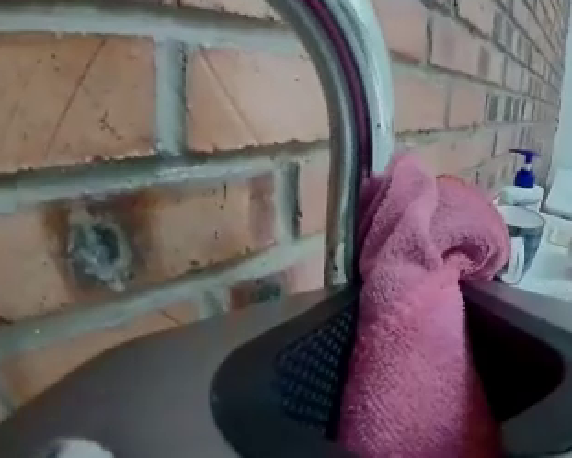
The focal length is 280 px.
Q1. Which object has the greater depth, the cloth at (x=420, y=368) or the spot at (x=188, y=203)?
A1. It's the spot at (x=188, y=203).

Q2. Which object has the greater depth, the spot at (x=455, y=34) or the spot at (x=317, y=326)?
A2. It's the spot at (x=455, y=34).

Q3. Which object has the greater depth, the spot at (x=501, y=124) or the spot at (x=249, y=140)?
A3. It's the spot at (x=501, y=124).

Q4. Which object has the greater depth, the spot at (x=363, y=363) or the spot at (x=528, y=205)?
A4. It's the spot at (x=528, y=205).

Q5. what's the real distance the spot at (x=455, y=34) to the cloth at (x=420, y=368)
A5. approx 283 mm

